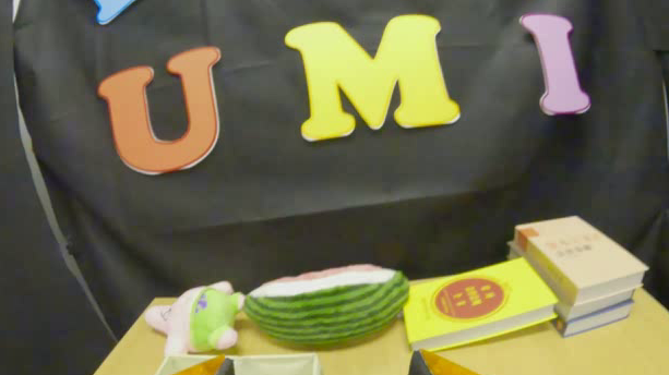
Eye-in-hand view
physical length of the watermelon-striped plush toy ... 27.6 cm
the watermelon-striped plush toy at pixel (x=319, y=307)–the yellow book at pixel (x=465, y=307) distance ... 26.1 cm
